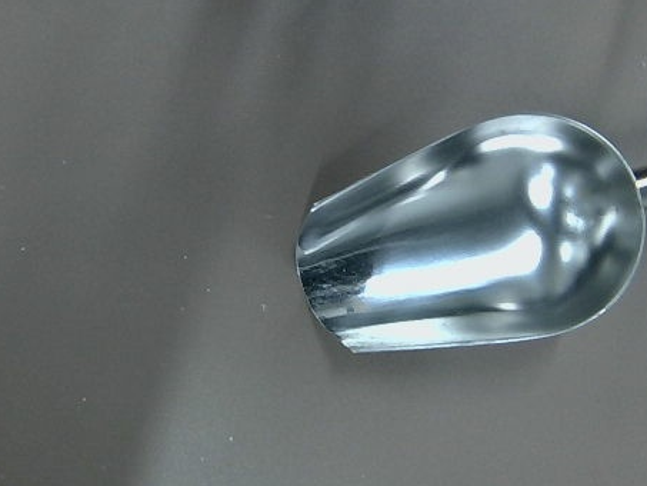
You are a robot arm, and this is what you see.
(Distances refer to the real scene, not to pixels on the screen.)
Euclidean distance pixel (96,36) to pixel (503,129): 19 cm
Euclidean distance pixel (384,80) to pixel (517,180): 8 cm
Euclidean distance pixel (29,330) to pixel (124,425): 6 cm
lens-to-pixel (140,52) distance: 30 cm
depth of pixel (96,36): 30 cm
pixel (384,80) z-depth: 32 cm
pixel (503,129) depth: 30 cm
